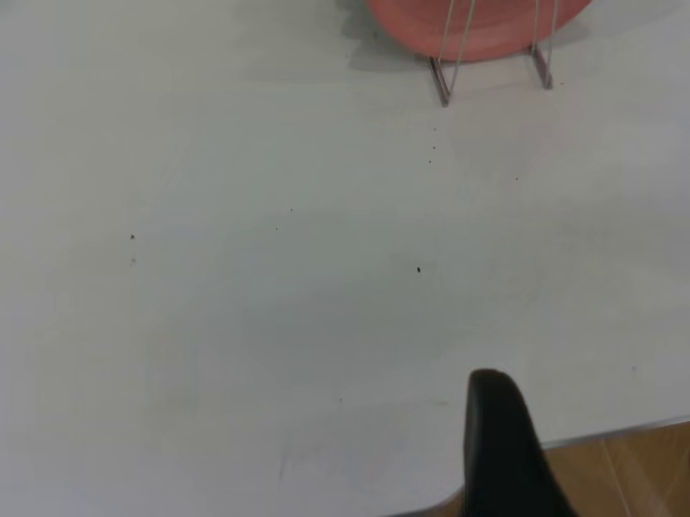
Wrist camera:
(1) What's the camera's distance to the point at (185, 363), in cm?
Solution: 44.4
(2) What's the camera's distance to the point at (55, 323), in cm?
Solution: 46.2
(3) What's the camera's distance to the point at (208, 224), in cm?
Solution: 49.0
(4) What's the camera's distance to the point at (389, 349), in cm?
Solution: 44.0
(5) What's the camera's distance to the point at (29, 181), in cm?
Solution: 51.5
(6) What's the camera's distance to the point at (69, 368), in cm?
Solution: 44.6
